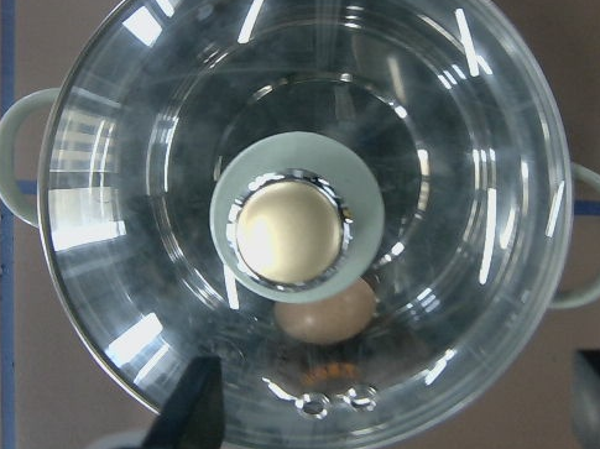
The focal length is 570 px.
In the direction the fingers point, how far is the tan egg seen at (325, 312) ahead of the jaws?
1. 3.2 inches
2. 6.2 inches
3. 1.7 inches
2.
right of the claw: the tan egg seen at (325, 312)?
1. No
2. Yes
1.
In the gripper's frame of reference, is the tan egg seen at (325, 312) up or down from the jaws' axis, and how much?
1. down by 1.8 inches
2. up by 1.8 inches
1.
